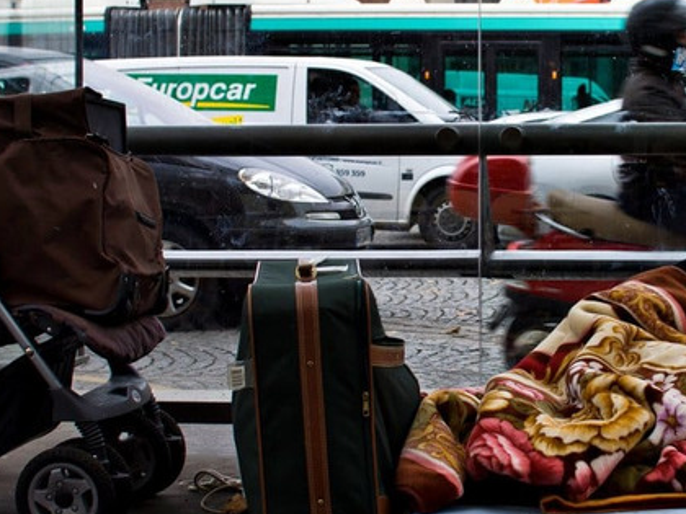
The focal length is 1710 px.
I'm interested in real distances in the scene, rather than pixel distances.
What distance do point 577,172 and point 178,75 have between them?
171 centimetres

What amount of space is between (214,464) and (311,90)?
1.55 metres

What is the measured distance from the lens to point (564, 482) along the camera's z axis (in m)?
4.59

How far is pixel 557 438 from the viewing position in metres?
4.64

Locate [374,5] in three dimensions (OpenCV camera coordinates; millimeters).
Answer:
(125, -995, 6768)

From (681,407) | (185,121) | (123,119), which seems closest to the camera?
(681,407)

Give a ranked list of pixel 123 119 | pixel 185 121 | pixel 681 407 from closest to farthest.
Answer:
pixel 681 407 < pixel 123 119 < pixel 185 121

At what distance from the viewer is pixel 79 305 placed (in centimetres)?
522

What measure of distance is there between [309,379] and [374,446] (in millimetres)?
247

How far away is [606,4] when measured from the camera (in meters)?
6.58

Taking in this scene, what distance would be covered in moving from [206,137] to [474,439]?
2.38 meters

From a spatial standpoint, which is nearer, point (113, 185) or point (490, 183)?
point (113, 185)

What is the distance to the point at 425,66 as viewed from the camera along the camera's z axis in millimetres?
6767

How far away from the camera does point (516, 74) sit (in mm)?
6631

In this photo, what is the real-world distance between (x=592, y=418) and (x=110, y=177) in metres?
1.68

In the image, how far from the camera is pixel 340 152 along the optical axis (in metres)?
6.66

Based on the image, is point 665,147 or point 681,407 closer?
point 681,407

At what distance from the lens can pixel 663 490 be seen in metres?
4.60

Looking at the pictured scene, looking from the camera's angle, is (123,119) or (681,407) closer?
(681,407)

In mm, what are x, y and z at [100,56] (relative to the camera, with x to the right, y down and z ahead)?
(-1004, -836, 7208)

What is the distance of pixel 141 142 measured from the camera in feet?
22.0

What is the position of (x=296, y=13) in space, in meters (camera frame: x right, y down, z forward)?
(-0.19, -0.98, 6.91)

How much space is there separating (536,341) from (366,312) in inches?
93.2
